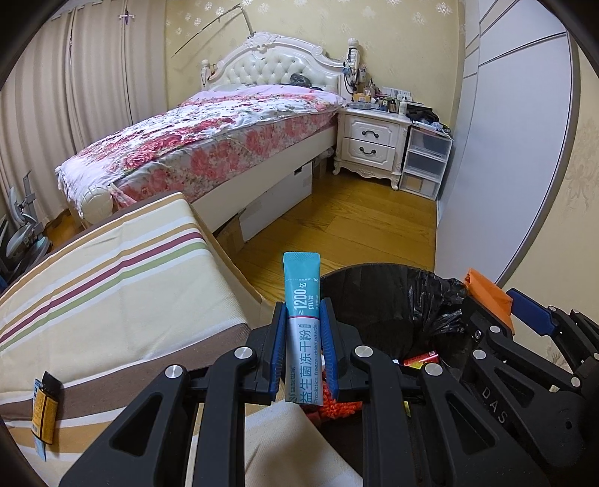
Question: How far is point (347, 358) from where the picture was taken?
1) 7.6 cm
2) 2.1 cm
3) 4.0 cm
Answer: 1)

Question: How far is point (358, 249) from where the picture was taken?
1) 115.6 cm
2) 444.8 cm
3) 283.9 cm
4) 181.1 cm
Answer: 1)

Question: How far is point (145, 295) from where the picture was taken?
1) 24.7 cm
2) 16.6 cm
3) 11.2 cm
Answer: 2)

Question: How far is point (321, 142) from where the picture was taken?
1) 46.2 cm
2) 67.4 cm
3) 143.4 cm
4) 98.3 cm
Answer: 3)

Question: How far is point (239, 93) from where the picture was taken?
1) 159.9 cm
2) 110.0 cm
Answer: 1)

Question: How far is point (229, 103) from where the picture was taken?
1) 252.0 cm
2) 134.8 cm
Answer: 2)

